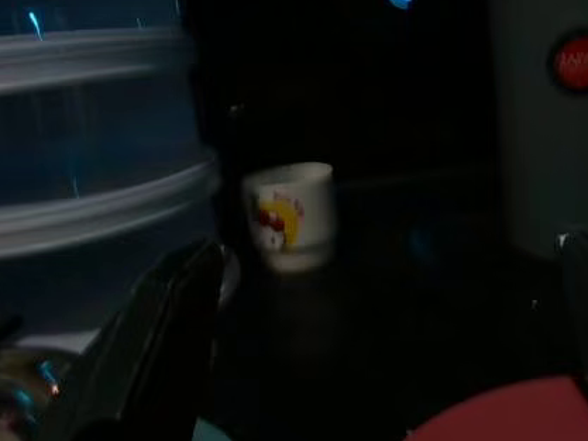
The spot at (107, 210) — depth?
About 40.2 cm
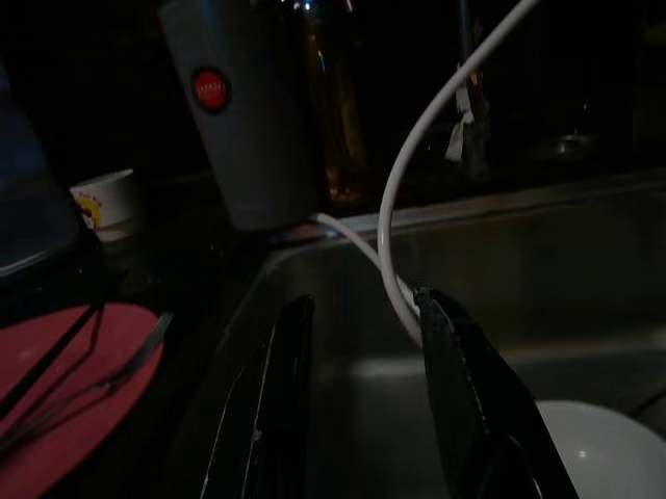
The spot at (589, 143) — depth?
About 48.1 cm
